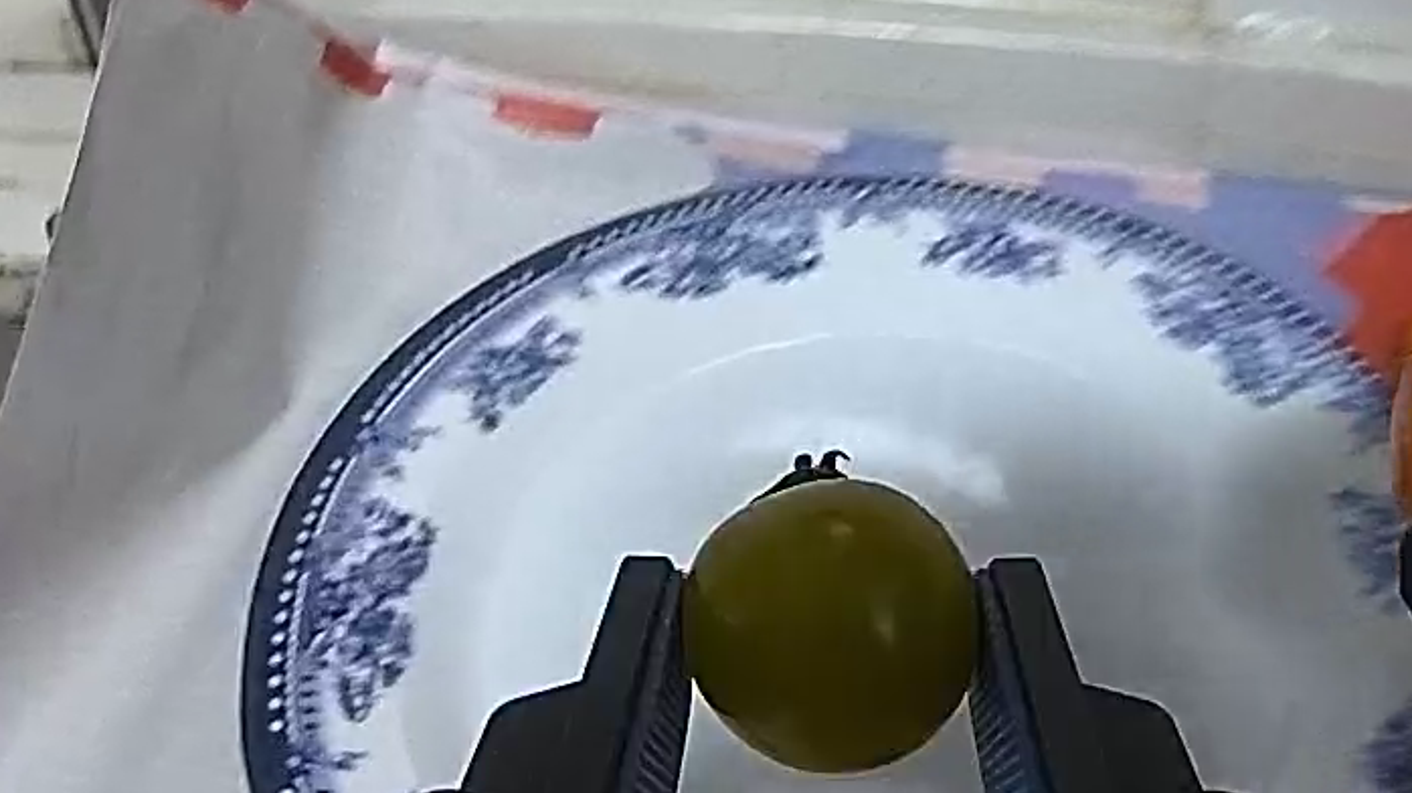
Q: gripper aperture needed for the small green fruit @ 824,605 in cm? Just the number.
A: 3
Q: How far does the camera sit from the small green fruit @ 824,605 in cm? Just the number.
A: 10
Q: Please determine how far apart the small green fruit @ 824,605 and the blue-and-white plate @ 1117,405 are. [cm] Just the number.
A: 15
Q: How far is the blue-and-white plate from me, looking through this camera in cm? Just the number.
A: 24
